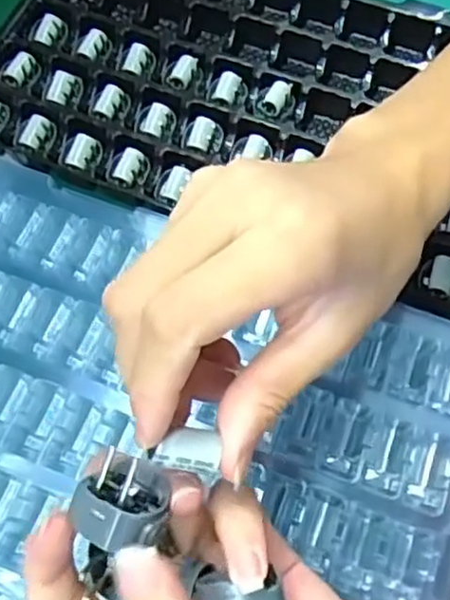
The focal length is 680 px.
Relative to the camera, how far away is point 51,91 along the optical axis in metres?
0.436

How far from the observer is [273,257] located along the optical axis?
0.186 m

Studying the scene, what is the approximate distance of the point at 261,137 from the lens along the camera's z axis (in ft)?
1.336

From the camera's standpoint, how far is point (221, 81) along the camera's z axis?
16.94 inches

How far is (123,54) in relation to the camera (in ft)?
1.466

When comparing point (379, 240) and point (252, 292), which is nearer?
point (252, 292)

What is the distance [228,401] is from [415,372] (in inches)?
6.13

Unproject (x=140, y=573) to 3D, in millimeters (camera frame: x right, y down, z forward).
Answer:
(-22, 74, 199)

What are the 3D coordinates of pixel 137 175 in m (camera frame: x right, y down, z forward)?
(-0.052, -0.075, 0.408)

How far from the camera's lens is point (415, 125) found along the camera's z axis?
0.261 meters

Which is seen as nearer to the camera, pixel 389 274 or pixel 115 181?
pixel 389 274

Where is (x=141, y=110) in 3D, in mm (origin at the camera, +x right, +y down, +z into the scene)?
(-53, -122, 432)

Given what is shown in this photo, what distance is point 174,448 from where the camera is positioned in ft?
0.690

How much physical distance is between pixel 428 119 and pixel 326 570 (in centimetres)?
20.7

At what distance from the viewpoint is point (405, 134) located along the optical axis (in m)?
0.256

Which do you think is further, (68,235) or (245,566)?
(68,235)

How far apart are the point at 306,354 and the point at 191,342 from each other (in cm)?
4.7

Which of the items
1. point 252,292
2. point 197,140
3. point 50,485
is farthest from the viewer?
point 197,140

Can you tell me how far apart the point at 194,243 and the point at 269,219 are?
0.023 m

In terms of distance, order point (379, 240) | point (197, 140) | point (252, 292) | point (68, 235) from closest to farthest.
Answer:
point (252, 292) → point (379, 240) → point (68, 235) → point (197, 140)

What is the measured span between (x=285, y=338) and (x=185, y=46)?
0.287m

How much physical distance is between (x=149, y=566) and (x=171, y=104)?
0.985 feet

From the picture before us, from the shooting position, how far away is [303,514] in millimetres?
327
